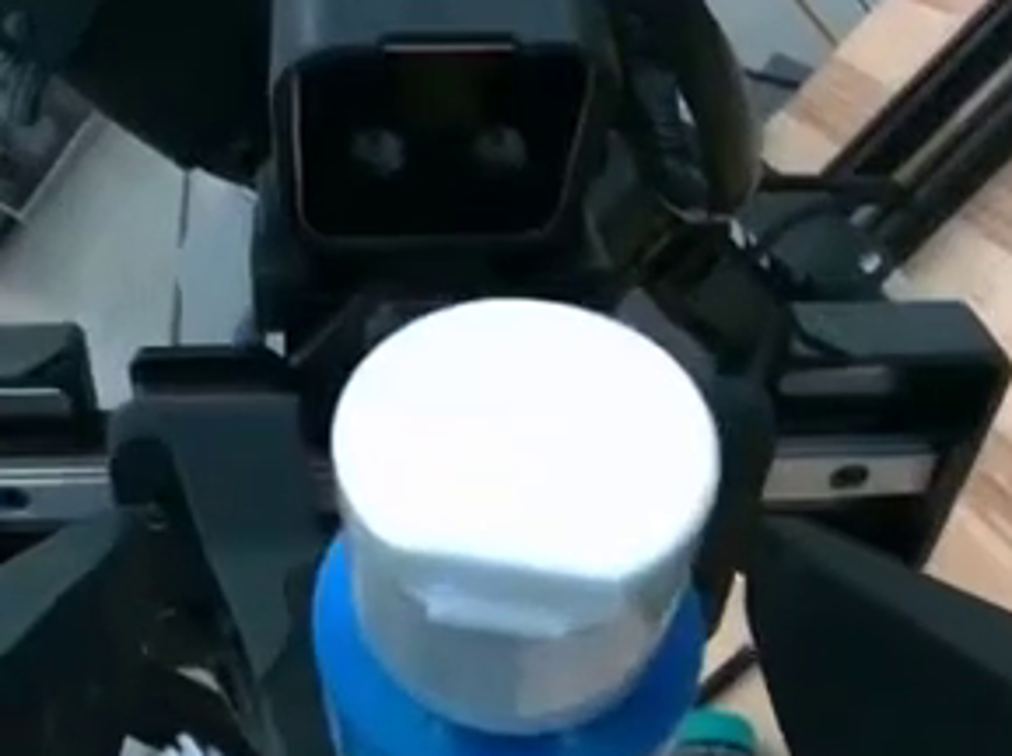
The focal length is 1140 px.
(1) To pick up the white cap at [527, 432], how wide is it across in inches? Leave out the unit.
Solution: 0.9
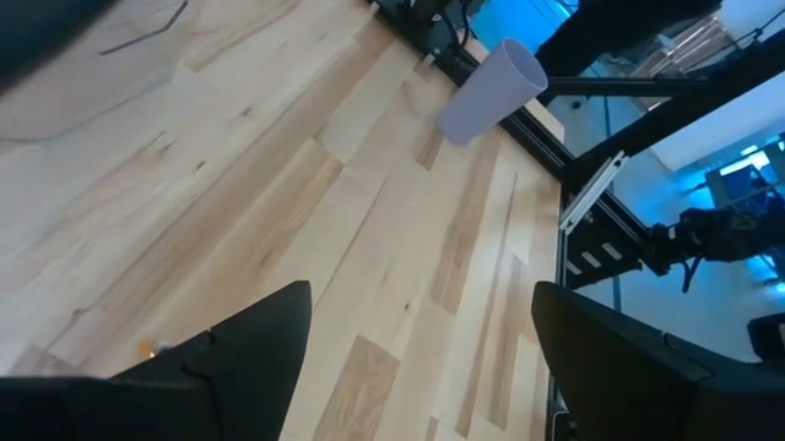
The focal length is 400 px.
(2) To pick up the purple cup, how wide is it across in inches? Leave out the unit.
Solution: 2.6
